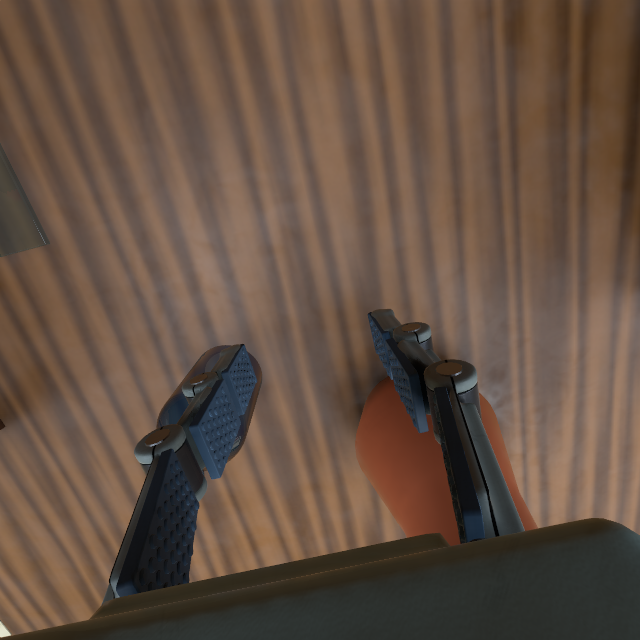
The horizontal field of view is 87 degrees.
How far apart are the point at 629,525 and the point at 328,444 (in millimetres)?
413

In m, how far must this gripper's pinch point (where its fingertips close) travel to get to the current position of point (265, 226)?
0.182

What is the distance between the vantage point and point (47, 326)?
335 mm

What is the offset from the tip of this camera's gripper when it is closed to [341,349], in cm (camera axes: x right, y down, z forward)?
(2.7, 0.9, 18.1)

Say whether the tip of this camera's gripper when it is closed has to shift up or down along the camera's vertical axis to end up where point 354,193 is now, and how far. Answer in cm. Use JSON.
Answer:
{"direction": "up", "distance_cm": 13.5}

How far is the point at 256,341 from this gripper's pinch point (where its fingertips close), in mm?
186

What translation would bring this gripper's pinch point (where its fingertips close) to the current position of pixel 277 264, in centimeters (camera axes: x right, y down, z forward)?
(-3.6, -7.4, 15.2)

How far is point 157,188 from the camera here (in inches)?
11.70

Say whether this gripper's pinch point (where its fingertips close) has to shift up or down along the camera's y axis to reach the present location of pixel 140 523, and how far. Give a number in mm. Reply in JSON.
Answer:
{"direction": "down", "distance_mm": 27}

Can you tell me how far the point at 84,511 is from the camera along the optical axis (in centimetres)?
41.1

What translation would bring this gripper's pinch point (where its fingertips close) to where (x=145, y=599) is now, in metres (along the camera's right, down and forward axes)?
(-0.021, 0.020, -0.119)

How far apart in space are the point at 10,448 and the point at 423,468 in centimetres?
44.6

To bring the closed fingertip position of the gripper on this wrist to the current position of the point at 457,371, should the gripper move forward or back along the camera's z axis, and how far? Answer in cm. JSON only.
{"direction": "back", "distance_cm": 6.4}

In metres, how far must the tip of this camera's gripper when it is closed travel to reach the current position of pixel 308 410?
0.218

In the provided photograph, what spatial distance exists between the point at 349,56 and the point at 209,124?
12.6 centimetres

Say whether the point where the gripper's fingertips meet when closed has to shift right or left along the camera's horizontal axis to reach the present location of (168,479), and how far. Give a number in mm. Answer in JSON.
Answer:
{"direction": "left", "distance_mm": 39}

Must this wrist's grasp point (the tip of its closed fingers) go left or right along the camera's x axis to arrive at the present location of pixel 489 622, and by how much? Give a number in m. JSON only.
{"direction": "right", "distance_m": 0.021}

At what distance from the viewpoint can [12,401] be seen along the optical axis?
36.1 cm

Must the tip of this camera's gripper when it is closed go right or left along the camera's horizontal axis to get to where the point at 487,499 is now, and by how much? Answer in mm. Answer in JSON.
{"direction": "right", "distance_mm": 37}

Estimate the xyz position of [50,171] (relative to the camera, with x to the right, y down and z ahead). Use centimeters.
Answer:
(-23.3, -12.8, 29.1)
